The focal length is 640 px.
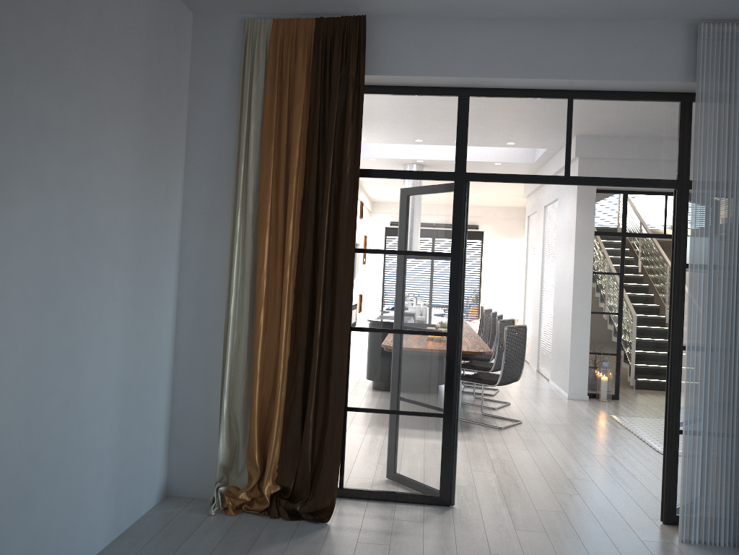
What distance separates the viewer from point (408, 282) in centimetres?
417

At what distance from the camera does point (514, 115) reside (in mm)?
4132

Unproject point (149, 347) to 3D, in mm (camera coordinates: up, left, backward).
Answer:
(-504, 1272, -3704)

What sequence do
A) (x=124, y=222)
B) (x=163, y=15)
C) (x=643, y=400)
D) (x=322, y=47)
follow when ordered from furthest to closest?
(x=643, y=400), (x=322, y=47), (x=163, y=15), (x=124, y=222)

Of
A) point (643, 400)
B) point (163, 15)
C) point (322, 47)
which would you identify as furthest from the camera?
point (643, 400)

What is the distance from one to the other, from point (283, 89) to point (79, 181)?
5.02 ft

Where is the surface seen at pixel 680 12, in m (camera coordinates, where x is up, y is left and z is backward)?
(1.45, -1.81, -3.74)

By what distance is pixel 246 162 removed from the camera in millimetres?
4018

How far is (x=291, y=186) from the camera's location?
3914 millimetres

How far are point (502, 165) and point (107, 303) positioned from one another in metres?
2.50

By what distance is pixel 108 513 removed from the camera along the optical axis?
3304mm

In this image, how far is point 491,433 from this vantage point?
6090 mm

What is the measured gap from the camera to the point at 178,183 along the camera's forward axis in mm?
4013

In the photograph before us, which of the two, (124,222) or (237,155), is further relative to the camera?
(237,155)

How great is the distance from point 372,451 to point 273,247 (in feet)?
4.82

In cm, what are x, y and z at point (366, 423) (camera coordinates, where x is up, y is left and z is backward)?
(-106, 2, -417)

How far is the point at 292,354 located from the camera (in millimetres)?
3914

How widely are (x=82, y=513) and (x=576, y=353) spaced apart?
6.46 m

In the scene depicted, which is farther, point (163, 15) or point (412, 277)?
point (412, 277)

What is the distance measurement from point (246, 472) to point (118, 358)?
45.4 inches

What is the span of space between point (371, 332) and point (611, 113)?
6.83 feet

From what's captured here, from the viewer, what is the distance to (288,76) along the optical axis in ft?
13.0

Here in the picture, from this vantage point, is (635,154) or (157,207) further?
(635,154)
